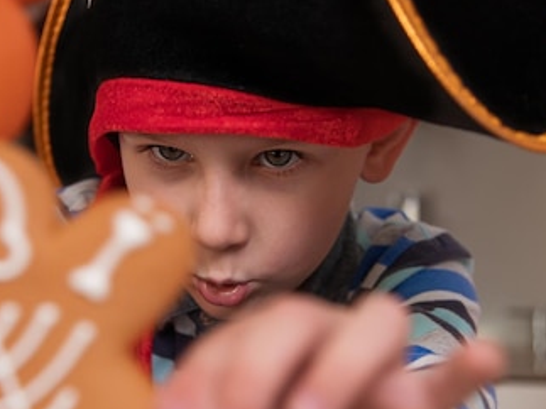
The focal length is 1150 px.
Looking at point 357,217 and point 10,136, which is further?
point 10,136

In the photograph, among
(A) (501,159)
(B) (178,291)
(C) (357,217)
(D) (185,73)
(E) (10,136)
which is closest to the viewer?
(B) (178,291)

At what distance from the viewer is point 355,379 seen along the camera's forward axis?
293 mm

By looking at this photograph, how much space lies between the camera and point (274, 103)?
1.93 ft

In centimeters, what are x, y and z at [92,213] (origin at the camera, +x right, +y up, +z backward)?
(-5, 0, -29)

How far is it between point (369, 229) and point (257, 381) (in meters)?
0.56

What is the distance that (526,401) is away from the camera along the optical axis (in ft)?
6.19

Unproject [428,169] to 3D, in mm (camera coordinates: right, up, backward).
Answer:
(326, 73, -2462)

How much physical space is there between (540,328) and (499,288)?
13 cm

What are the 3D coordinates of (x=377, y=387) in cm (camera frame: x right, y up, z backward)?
(3, -5, -31)

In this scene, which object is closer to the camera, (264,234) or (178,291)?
(178,291)

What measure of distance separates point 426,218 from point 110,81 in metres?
1.86

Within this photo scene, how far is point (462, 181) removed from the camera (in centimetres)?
243

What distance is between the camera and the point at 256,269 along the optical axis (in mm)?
645

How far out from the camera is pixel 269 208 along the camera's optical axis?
0.64 meters

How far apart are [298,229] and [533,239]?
179 centimetres

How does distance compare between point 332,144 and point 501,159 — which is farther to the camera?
point 501,159

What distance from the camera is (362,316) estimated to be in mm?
305

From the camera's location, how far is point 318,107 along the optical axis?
0.60 meters

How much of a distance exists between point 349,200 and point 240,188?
0.13 m

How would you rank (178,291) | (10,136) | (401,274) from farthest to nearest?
(10,136)
(401,274)
(178,291)

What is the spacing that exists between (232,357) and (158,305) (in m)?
0.02

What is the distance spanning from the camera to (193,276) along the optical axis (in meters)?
0.66
